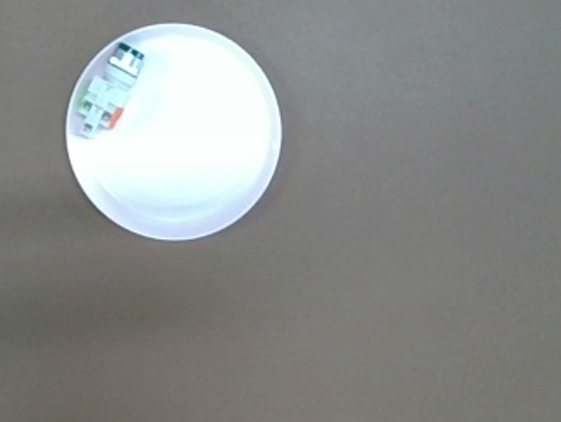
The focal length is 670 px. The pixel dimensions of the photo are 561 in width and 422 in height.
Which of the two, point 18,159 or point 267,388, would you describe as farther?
point 267,388

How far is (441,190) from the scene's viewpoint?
615mm

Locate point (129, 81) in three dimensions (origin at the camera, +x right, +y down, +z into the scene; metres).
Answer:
(-0.126, -0.108, 0.550)

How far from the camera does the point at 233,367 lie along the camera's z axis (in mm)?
619

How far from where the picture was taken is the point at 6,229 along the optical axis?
580 mm

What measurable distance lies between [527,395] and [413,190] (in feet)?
0.749

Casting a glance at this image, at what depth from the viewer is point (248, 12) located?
57.6cm

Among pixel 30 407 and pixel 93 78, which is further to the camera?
pixel 30 407

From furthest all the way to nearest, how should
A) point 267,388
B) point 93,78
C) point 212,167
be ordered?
1. point 267,388
2. point 212,167
3. point 93,78

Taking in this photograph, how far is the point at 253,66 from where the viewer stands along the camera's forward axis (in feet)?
1.878

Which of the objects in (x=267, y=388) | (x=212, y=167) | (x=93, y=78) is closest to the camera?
(x=93, y=78)

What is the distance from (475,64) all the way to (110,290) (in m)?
0.380

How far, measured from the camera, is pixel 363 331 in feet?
2.057

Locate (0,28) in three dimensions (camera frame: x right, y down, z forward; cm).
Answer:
(-24.1, -15.8, 55.6)

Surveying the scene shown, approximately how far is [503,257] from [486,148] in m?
0.101

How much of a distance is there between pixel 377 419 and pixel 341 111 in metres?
0.292

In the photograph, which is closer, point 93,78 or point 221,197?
point 93,78

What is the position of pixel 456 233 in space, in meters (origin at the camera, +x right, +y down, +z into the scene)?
(0.158, 0.021, 0.622)

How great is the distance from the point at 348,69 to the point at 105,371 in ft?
1.153

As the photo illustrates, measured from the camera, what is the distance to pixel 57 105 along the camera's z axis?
57.0 cm

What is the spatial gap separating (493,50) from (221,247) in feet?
0.960

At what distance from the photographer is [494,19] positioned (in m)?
0.599

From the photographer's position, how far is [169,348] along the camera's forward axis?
61.1 centimetres
